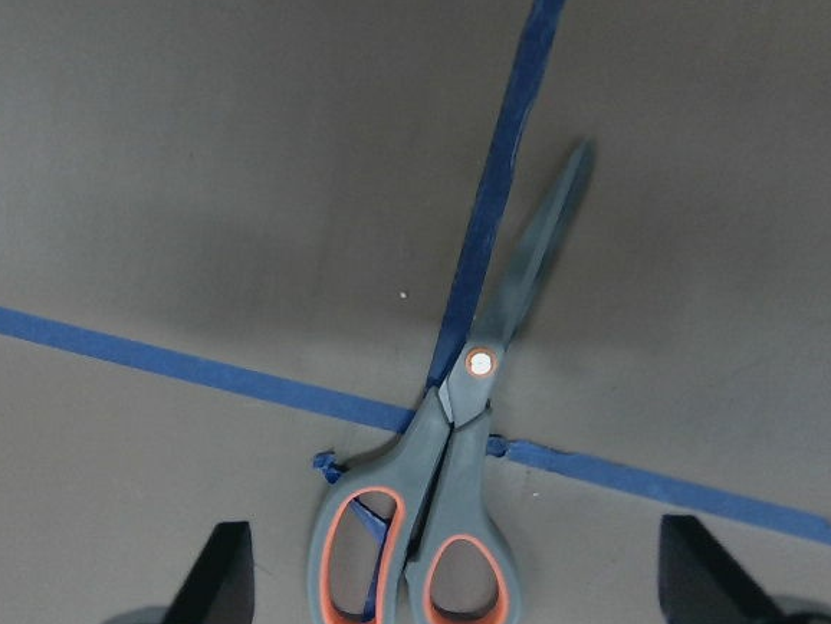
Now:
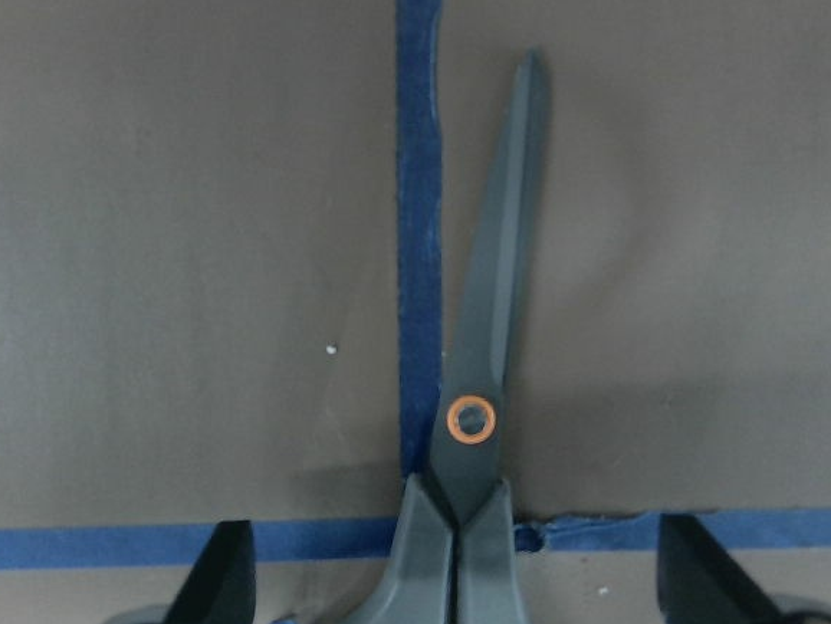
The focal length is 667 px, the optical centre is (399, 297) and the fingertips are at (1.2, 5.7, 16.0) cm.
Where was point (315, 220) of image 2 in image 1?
[413, 207]
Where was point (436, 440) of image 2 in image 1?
[454, 370]
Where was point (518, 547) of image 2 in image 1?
[488, 451]
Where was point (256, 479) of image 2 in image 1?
[332, 361]
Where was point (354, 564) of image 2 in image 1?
[380, 432]
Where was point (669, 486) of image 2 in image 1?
[599, 442]
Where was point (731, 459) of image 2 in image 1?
[645, 432]
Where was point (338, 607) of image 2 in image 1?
[362, 456]
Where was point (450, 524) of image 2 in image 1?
[449, 425]
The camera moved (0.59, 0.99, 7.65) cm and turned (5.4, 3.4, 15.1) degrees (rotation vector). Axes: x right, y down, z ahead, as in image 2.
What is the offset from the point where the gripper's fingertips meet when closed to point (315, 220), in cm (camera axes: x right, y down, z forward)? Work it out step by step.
Match in image 1: (413, 207)
Lens distortion: small
With the camera's turn undone = (413, 207) rotated by (-5.4, -3.4, -15.1) degrees = (358, 274)
Parallax in y = 274 - 220 = 54 px
Pixels from centre = 274 - 297 = -23 px
Depth = (focal length × move down - pixels from centre × move ahead) / parallax = (667 × 0.99 - (-23) × 7.65) / 54 = (660.33 - (-175.95)) / 54 = 836.28 / 54 = 15.5 cm
Right of the camera = (x - centre x) × depth / focal length = (315 - 399) × 15.5 / 667 = -2.0 cm
Down from the camera = (y - centre y) × depth / focal length = (220 - 297) × 15.5 / 667 = -1.8 cm
From the fingertips = (right, down, depth) - fingertips = (-2.0, -1.8, 15.5) - (1.2, 5.7, 16.0) = (-3.2, -7.5, -0.5) cm
Would closing now pinch that exact spot? no
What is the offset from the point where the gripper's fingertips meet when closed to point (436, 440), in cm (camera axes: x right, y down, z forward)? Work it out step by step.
Match in image 1: (454, 370)
Lens distortion: small
With the camera's turn undone = (454, 370) rotated by (-5.4, -3.4, -15.1) degrees = (441, 421)
Parallax in y = 421 - 440 = -19 px
Pixels from centre = 421 - 297 = 124 px
Depth = (focal length × move down - pixels from centre × move ahead) / parallax = (667 × 0.99 - 124 × 7.65) / (-19) = (660.33 - 948.6) / (-19) = -288.27 / (-19) = 15.2 cm
Right of the camera = (x - centre x) × depth / focal length = (436 - 399) × 15.2 / 667 = 0.8 cm
Down from the camera = (y - centre y) × depth / focal length = (440 - 297) × 15.2 / 667 = 3.3 cm
From the fingertips = (right, down, depth) - fingertips = (0.8, 3.3, 15.2) - (1.2, 5.7, 16.0) = (-0.4, -2.4, -0.8) cm
Would closing now pinch that exact spot? no
